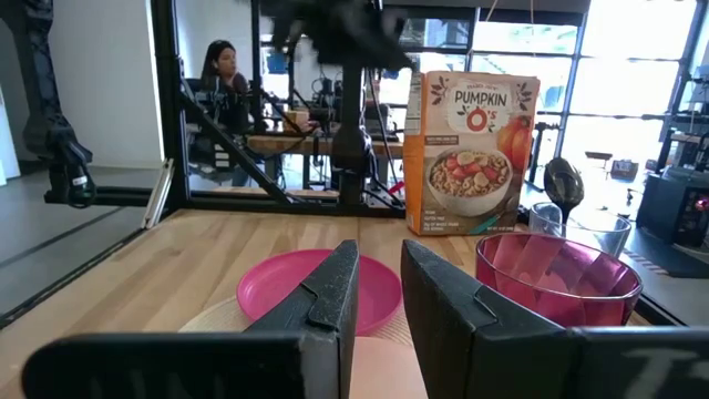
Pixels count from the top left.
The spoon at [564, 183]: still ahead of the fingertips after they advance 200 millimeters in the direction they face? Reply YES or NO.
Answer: YES
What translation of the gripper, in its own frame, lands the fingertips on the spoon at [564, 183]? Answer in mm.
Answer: 219 millimeters to the right, 63 millimeters down, 272 millimeters forward
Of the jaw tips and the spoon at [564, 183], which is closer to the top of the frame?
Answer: the spoon at [564, 183]
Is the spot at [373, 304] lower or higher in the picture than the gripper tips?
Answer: lower
